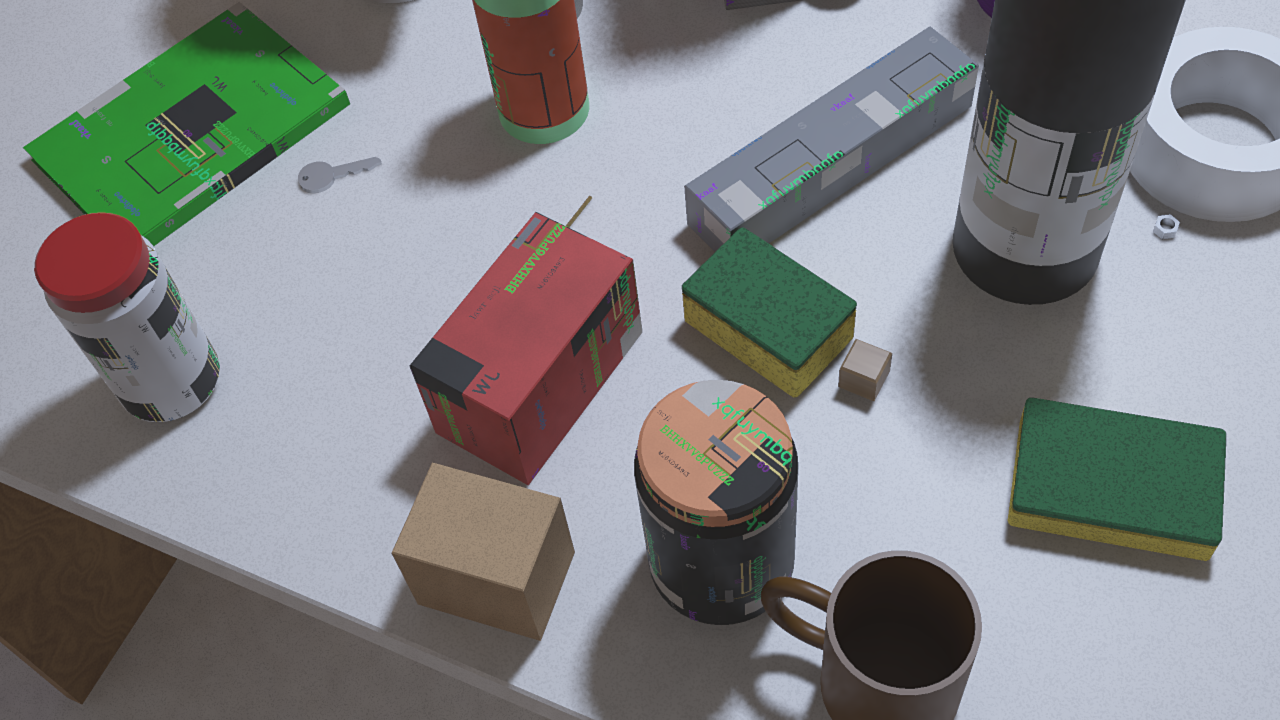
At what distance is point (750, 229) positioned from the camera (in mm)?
886

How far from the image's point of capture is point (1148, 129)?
88.3cm

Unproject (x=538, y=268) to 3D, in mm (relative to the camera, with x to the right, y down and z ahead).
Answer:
(-56, -51, 822)

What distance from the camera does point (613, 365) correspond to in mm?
868

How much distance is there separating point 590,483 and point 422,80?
33.2 centimetres

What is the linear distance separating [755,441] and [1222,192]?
370mm

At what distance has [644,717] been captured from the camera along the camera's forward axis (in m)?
0.762

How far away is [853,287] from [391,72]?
355 mm

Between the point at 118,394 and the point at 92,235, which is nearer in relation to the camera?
the point at 92,235

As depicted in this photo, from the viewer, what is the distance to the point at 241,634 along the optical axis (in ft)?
5.218

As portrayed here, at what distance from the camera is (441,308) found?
35.66 inches

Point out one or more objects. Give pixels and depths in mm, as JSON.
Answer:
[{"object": "key", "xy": [328, 173], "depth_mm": 964}, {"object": "jar", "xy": [717, 499], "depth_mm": 677}]

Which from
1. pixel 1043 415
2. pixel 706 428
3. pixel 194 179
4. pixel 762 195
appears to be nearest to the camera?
pixel 706 428

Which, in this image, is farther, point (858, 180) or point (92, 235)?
point (858, 180)

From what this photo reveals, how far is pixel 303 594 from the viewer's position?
2.665ft

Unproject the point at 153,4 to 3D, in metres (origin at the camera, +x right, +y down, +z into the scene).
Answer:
(-0.348, -0.255, 1.063)

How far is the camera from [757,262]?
861 millimetres

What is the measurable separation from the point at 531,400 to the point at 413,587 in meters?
0.116
